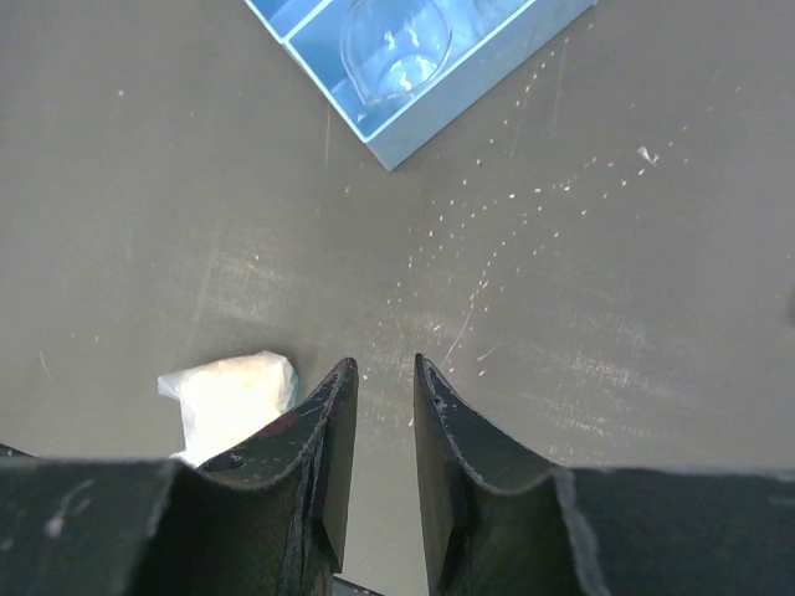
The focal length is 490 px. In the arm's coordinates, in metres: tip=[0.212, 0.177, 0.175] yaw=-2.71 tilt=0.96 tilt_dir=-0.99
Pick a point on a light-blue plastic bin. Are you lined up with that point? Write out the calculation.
Light-blue plastic bin: pixel (307, 25)
Spot straight below the gripper: (442, 352)
Error right in the picture ≈ -0.087 m
Error up in the picture ≈ 0.216 m
Picture right, in the arm's axes = (cos(yaw), sin(yaw)) = (cos(-2.71), sin(-2.71)) = (-0.908, -0.418)
Picture up, in the arm's axes = (-sin(yaw), cos(yaw)) = (0.418, -0.908)
Move = error right * picture right + error up * picture up = -0.087 * (-0.908, -0.418) + 0.216 * (0.418, -0.908) = (0.169, -0.160) m
New position = tip + move = (0.212, 0.177) + (0.169, -0.160) = (0.381, 0.017) m
Distance to move = sqrt(0.169^2 + (-0.160)^2) = 0.233 m
Lined up (within 0.02 m)? 0.233 >= 0.02, so no
